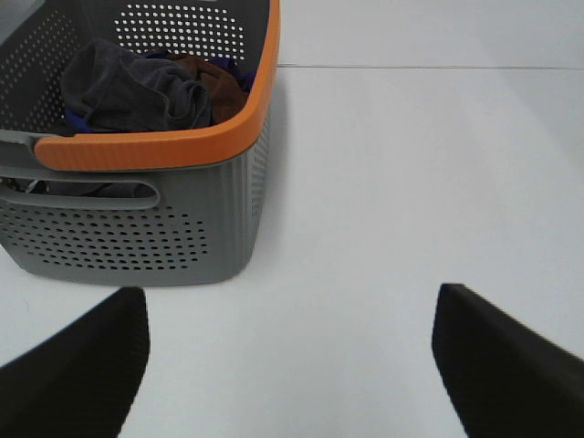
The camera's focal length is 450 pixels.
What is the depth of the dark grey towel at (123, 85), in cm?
51.4
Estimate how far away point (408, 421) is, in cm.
35.9
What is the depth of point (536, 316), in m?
0.429
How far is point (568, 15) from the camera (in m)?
0.916
